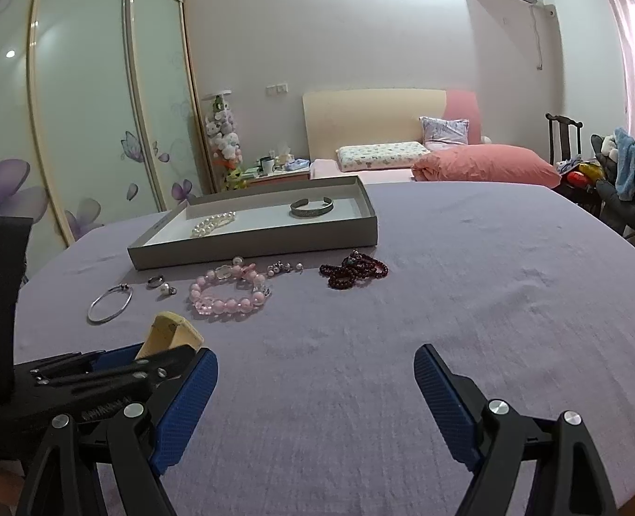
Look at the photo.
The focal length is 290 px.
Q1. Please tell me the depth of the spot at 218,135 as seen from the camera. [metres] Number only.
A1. 2.01

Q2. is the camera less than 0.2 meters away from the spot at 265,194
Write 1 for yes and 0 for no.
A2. 0

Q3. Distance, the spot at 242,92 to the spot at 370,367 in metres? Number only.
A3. 2.43

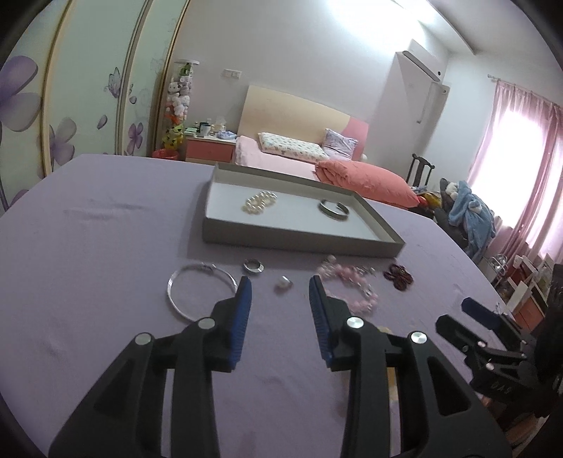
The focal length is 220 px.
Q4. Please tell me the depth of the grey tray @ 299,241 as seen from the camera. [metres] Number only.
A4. 0.28

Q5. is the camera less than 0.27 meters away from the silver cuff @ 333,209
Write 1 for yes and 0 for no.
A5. 0

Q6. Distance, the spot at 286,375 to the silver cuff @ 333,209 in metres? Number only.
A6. 0.36

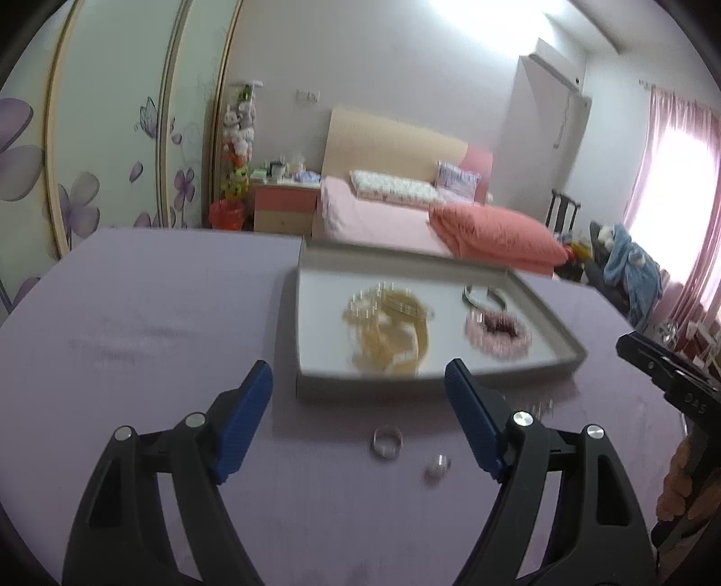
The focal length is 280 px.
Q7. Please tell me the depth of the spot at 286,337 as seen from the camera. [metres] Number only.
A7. 0.24

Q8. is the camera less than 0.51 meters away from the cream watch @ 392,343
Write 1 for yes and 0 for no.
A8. 1

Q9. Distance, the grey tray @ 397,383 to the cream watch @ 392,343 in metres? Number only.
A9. 0.06

